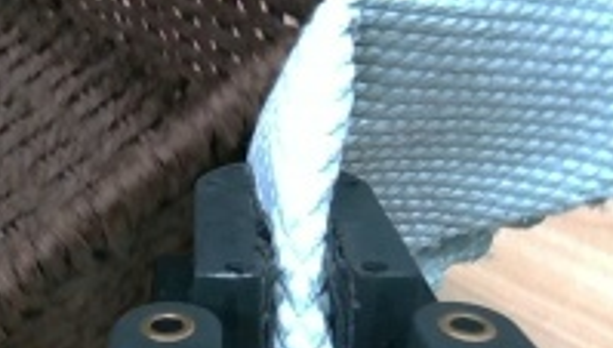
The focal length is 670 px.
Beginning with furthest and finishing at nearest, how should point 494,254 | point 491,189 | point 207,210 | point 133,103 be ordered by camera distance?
point 133,103 > point 494,254 > point 491,189 > point 207,210

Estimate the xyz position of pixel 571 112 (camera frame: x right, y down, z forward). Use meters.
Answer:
(0.044, -0.010, 0.120)

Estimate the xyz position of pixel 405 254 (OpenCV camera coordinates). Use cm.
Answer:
(1.1, 1.0, 8.3)

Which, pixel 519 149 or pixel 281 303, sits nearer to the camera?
pixel 281 303

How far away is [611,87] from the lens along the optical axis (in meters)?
0.12

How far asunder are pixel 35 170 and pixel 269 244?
7.02 inches

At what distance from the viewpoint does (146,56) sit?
0.892 feet

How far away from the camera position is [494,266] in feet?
0.77

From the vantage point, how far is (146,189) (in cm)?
12.8

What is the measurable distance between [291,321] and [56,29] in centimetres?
24.8

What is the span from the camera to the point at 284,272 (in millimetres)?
86

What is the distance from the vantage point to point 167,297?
82 mm

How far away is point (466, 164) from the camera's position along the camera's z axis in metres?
0.13

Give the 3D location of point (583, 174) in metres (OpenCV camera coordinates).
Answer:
(0.052, 0.000, 0.134)

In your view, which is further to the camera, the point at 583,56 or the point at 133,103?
the point at 133,103

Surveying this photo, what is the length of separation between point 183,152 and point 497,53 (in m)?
0.06

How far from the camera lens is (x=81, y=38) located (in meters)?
0.29

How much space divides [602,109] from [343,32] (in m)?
0.05

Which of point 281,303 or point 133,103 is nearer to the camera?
point 281,303

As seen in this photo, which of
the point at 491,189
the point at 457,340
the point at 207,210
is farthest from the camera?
the point at 491,189

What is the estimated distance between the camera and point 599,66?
0.369 feet

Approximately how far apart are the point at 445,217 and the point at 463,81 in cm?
3.9

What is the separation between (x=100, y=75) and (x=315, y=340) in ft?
0.72
